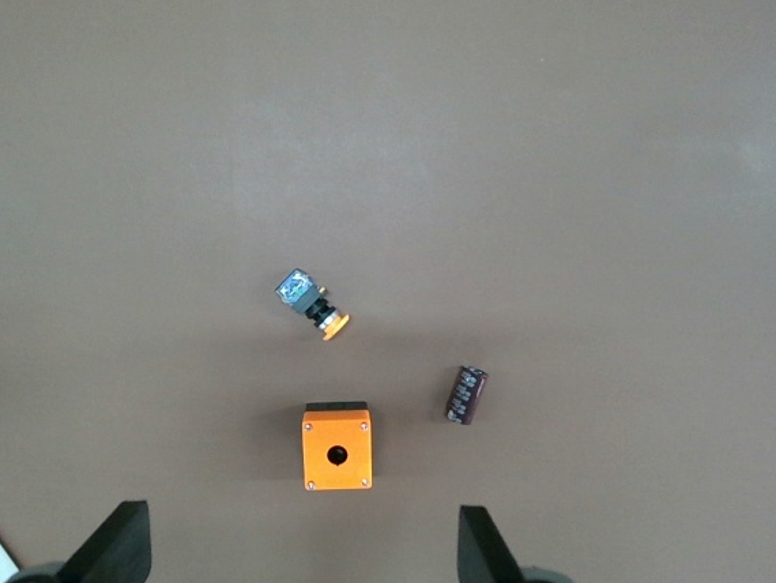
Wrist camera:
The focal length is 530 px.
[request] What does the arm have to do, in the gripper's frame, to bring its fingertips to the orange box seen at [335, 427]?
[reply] 0.6 centimeters to the right / 9.1 centimeters down / 38.2 centimeters forward.
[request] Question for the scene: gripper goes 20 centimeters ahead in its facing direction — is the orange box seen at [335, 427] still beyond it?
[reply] Yes.
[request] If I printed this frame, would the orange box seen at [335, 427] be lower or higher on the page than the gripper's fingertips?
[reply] Higher.
